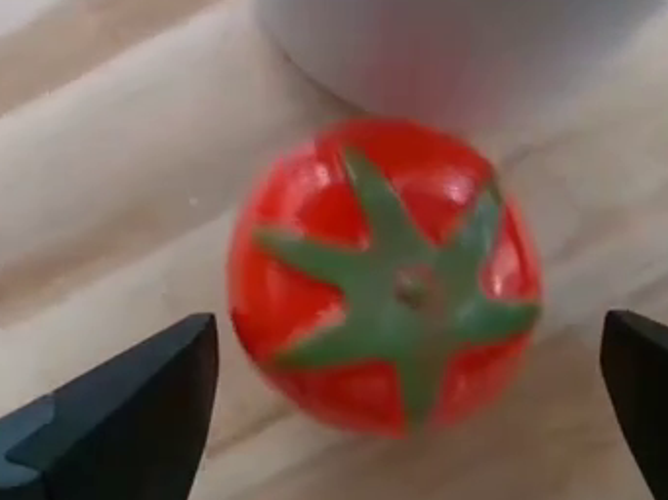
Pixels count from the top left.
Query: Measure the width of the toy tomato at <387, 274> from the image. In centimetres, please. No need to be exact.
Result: ~5cm
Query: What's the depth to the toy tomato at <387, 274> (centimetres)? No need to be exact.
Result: ~9cm
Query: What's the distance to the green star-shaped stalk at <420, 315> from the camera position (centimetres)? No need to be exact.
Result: ~9cm
